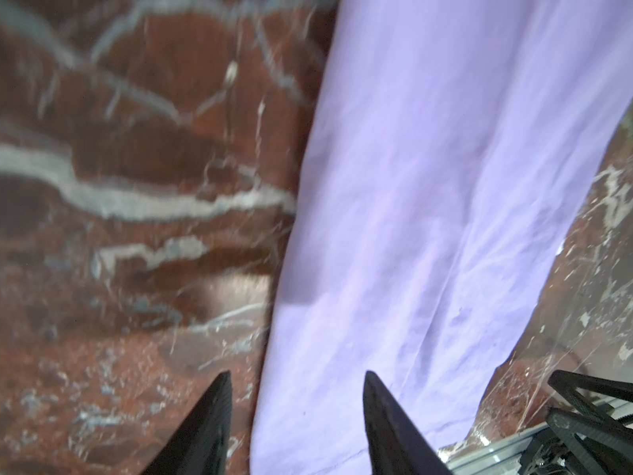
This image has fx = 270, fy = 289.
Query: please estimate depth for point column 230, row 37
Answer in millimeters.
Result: approximately 78 mm
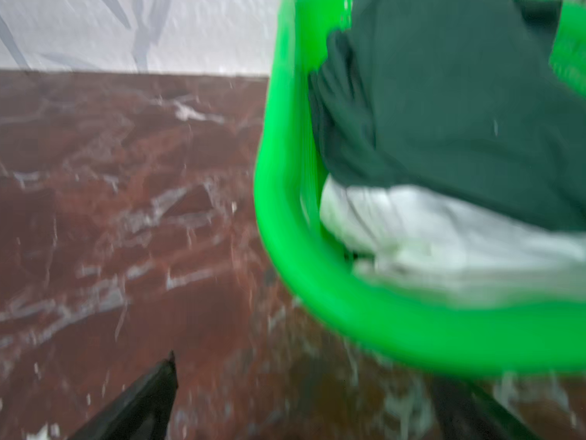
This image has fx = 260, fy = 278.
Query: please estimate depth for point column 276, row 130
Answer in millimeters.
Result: approximately 120 mm
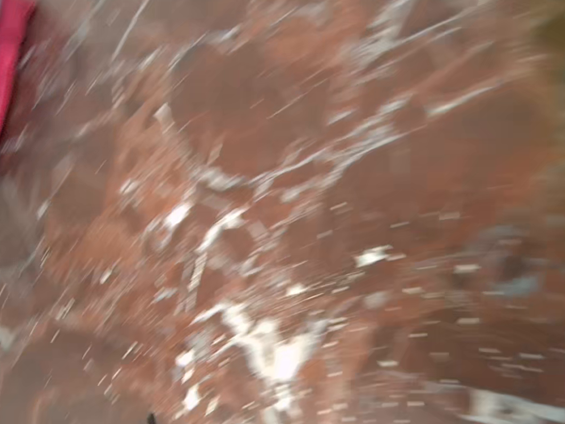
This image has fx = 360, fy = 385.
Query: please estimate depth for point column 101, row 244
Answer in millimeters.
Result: approximately 324 mm
